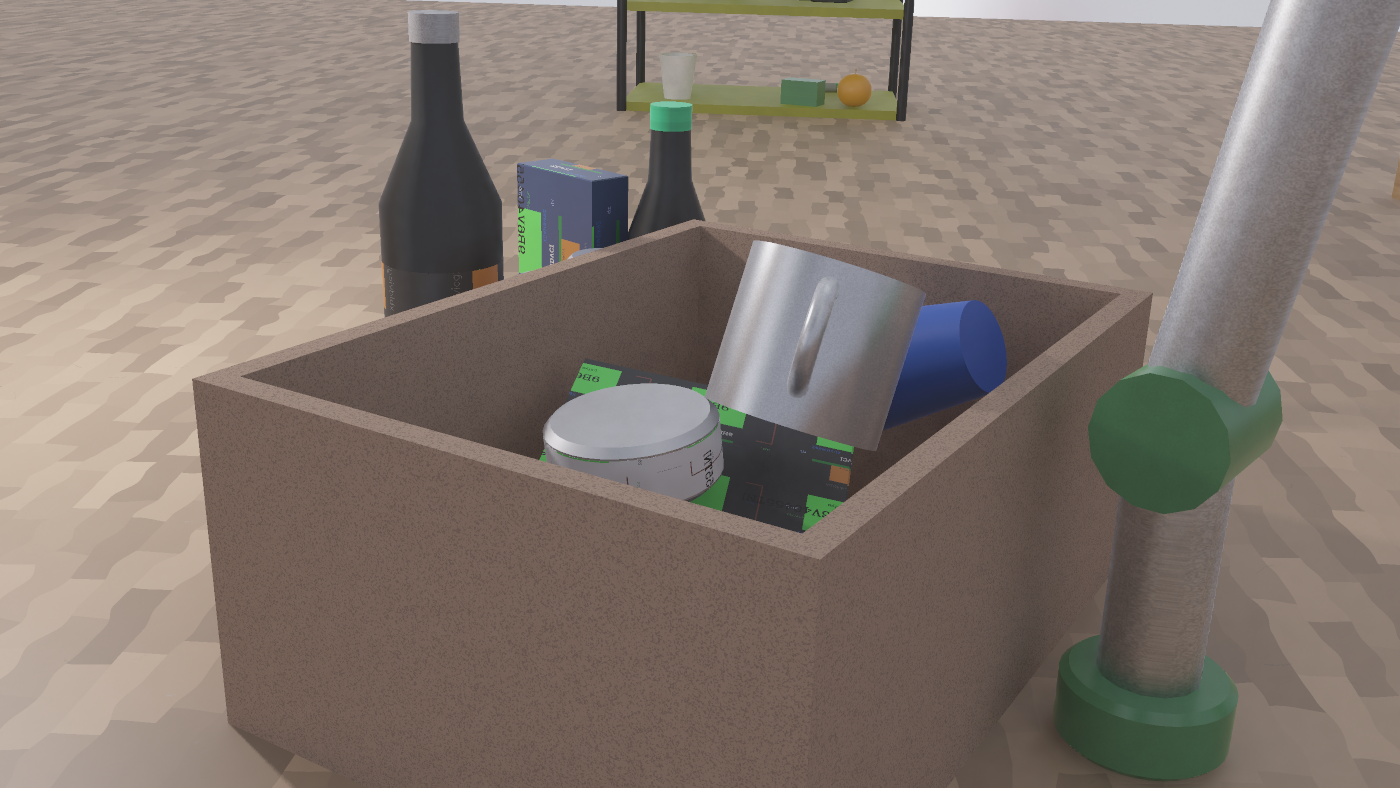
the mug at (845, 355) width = 85 millimetres
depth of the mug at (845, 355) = 637 millimetres
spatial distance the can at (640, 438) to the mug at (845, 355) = 102 millimetres
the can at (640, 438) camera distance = 630 millimetres
